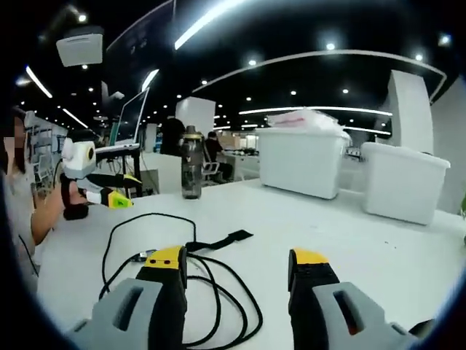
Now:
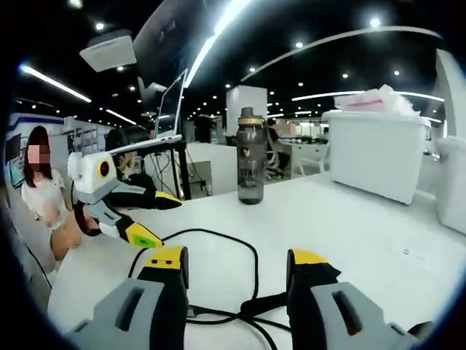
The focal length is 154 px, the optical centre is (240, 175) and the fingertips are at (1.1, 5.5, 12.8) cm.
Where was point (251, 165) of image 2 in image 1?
[191, 169]
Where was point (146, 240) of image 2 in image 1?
[122, 201]
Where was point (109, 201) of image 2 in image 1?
[91, 179]
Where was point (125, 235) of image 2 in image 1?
[106, 200]
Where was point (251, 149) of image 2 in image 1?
[191, 156]
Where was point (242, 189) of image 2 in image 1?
[184, 189]
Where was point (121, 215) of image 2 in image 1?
[103, 186]
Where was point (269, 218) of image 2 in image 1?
[206, 210]
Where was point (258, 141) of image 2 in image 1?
[197, 150]
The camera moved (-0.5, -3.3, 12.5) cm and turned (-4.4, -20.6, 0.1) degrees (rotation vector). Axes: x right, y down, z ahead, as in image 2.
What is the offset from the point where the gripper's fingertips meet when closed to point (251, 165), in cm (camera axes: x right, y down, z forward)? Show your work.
Same point in image 1: (191, 169)
Lens distortion: small
Corrected for the turn = (191, 169) rotated by (4.4, 20.6, -0.1) degrees = (248, 158)
Disparity in y = 158 − 165 = -7 px, too small to triangulate
Depth ≈ 36.4 cm
Right of the camera ≈ 2.5 cm
Down from the camera ≈ -2.2 cm
Offset = (right, down, depth) − fingertips = (2.5, -2.2, 36.4) − (1.1, 5.5, 12.8) = (1.4, -7.7, 23.6) cm
Would the fingertips close on that exact spot? no
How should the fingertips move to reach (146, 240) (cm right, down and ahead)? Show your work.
Same point in image 1: (122, 201)
Lens distortion: too large to triangulate
Depth ≈ 14.6 cm
Right of the camera ≈ -11.2 cm
Down from the camera ≈ 7.7 cm
Offset = (right, down, depth) − fingertips = (-11.2, 7.7, 14.6) − (1.1, 5.5, 12.8) = (-12.3, 2.2, 1.8) cm
Would the fingertips close on that exact spot? no
